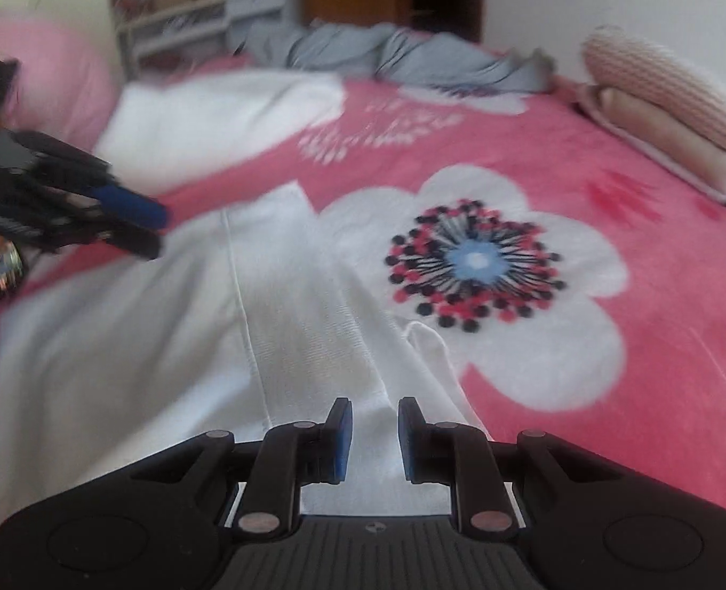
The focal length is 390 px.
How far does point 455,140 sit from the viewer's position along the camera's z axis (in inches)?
16.12

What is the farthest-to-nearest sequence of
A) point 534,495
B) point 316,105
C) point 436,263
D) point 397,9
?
1. point 397,9
2. point 316,105
3. point 436,263
4. point 534,495

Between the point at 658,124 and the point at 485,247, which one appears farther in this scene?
the point at 658,124

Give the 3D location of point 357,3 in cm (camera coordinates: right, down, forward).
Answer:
(-4.9, -168.5, 185.1)

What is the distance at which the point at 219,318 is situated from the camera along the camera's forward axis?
0.229 metres

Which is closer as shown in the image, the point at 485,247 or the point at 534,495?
the point at 534,495

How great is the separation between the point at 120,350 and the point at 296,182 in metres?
0.198

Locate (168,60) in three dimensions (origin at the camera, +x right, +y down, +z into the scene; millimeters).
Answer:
(-896, -1080, 1436)

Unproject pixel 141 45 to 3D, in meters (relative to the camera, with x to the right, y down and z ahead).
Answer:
(-1.008, -1.139, 1.338)

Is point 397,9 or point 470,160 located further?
point 397,9

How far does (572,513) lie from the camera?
0.170ft

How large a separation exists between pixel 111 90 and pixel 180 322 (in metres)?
0.406

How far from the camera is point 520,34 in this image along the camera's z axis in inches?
56.59

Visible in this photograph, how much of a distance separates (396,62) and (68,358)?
0.601 metres

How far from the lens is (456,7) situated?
183.7 centimetres

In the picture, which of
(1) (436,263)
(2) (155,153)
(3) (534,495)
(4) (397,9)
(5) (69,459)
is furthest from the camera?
(4) (397,9)

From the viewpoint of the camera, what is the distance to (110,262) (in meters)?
0.283

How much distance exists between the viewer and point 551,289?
0.832 feet

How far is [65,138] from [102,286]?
0.860 feet

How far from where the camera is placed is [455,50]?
56.7 cm

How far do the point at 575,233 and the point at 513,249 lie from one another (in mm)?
66

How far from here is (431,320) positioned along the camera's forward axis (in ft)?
0.793

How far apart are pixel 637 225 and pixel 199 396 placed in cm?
37.8
